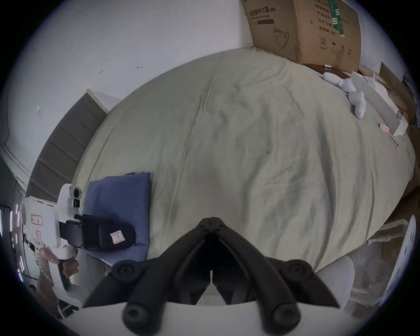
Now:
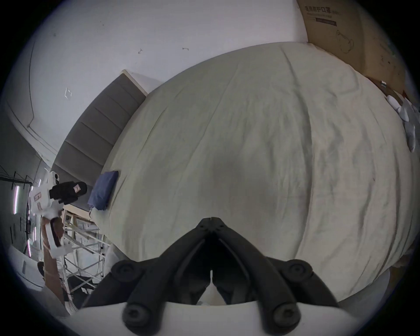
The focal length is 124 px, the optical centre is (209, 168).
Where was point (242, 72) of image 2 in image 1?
[173, 87]
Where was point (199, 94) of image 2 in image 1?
[137, 111]
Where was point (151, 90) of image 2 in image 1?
[112, 107]
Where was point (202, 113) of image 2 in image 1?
[133, 128]
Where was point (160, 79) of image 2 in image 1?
[118, 96]
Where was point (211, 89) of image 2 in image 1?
[146, 106]
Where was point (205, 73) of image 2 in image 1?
[150, 90]
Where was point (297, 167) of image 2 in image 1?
[176, 158]
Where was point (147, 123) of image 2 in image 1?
[102, 140]
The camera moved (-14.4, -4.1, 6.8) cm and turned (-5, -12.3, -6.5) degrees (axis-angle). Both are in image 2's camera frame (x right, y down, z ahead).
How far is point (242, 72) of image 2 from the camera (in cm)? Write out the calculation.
In image 1: (173, 87)
Lens distortion: too large to triangulate
Depth ≈ 36.6 cm
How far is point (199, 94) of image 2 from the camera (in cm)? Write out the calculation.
In image 1: (137, 111)
Lens distortion: too large to triangulate
Depth ≈ 41.2 cm
